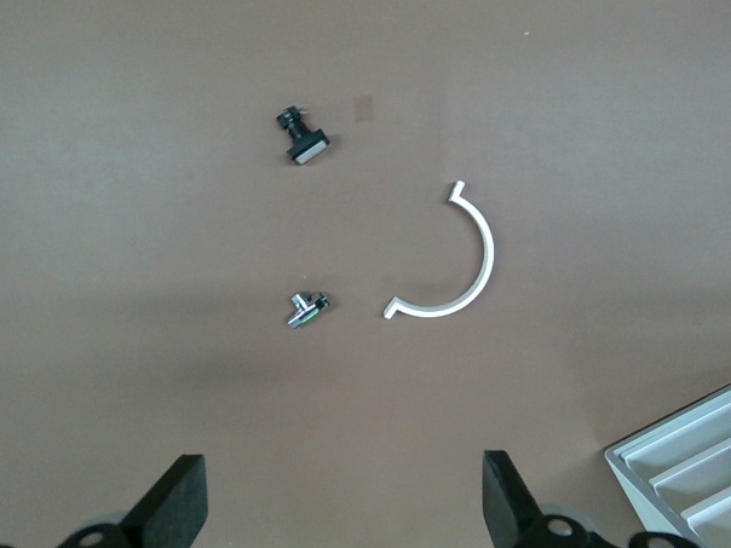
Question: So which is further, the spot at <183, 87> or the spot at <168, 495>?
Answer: the spot at <183, 87>

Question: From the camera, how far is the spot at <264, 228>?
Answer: 608mm

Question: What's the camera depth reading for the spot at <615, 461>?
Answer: 607mm

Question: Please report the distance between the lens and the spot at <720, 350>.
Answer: 610mm

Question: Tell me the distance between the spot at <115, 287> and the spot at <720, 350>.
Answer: 813mm

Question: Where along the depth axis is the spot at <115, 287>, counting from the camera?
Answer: 626mm

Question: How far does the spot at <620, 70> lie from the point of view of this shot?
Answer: 565mm

